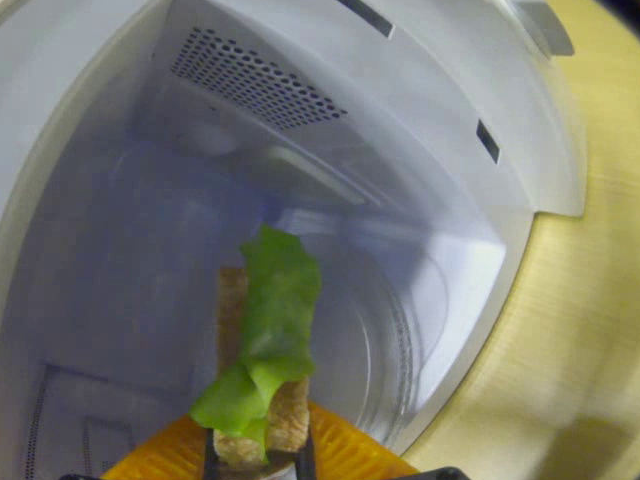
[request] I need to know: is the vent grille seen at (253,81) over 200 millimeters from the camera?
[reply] Nope.
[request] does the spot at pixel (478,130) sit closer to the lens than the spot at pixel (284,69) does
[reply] Nope.
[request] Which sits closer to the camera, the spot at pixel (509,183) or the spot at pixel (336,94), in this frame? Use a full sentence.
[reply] In the depth comparison of the spot at pixel (509,183) and the spot at pixel (336,94), the closer one is the spot at pixel (336,94).
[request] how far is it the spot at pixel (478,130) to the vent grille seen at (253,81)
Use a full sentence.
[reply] In the real scene, the spot at pixel (478,130) and the vent grille seen at (253,81) are separated by 90 millimeters, point to point.
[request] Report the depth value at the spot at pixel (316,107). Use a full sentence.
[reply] The scene depth at the spot at pixel (316,107) is 101 millimeters.
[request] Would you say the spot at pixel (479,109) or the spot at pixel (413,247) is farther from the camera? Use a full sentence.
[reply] Given the spot at pixel (479,109) and the spot at pixel (413,247), the farther one from the lens is the spot at pixel (413,247).
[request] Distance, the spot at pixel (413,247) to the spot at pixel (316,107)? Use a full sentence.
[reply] Measured point to point, the spot at pixel (413,247) and the spot at pixel (316,107) are 120 millimeters apart.
